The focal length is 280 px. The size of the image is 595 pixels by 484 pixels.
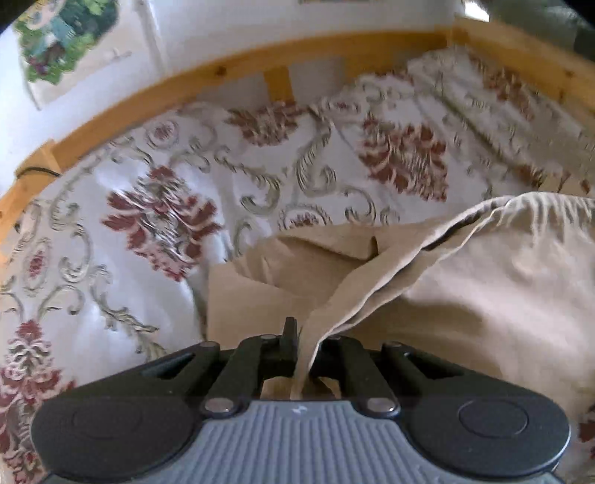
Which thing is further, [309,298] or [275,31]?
[275,31]

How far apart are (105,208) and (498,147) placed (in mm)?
605

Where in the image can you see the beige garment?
(465,297)

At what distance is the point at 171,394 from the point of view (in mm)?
60

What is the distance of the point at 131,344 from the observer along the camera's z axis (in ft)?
0.724

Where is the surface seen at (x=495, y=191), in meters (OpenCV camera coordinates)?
(0.289, -0.097, 0.324)

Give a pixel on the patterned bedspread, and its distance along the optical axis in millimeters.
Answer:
[156,208], 323 millimeters

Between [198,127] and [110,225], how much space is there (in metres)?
0.245

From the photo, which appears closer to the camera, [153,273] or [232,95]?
[153,273]

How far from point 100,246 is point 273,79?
1.453ft

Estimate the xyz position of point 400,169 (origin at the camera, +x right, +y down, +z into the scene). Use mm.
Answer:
(146, -127, 368)

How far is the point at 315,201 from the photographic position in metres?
0.360

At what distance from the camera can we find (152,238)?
284 mm

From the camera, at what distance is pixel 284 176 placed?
39.3 cm

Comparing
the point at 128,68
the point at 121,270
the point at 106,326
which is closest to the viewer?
the point at 106,326

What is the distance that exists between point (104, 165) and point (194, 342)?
297 millimetres

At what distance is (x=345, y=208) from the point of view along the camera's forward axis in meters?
0.345

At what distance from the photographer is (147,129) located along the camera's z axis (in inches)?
14.97

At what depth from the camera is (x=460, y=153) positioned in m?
0.377
